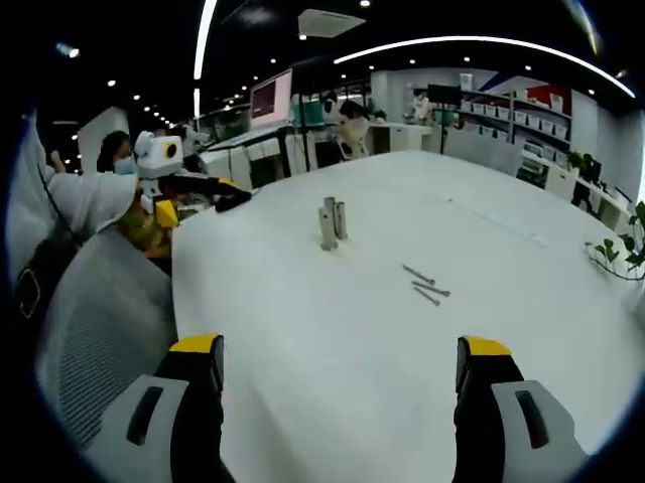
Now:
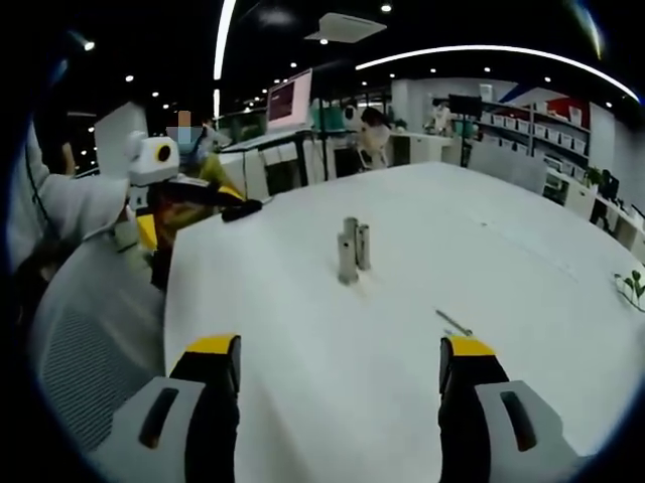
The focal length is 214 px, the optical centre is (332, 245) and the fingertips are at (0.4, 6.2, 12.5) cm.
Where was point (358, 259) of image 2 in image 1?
[336, 230]
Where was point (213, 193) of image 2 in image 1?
[214, 184]
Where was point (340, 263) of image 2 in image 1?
[322, 234]
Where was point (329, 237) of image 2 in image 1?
[311, 215]
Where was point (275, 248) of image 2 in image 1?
[266, 229]
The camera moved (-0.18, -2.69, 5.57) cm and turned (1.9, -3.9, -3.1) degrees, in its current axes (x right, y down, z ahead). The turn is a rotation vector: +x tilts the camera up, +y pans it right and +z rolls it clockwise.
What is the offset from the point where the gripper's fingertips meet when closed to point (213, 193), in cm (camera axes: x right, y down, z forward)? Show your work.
Same point in image 1: (214, 184)
Lens distortion: too large to triangulate
Estimated depth ≈ 26.9 cm
Right of the camera ≈ -17.3 cm
Down from the camera ≈ -7.5 cm
From the fingertips = (right, down, depth) - fingertips = (-17.3, -7.5, 26.9) - (0.4, 6.2, 12.5) = (-17.7, -13.7, 14.4) cm
Would closing now pinch that exact spot? no
